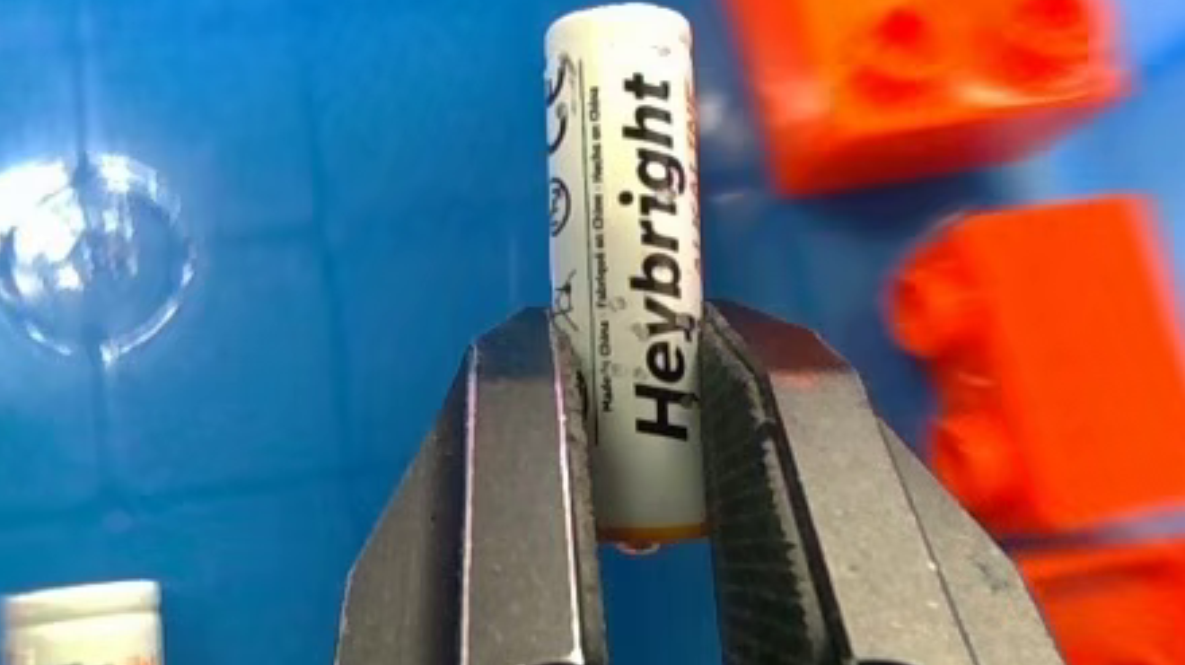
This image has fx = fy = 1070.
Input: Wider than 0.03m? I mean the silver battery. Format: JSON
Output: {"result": false}
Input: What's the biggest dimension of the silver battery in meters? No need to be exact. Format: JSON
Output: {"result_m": 0.05}
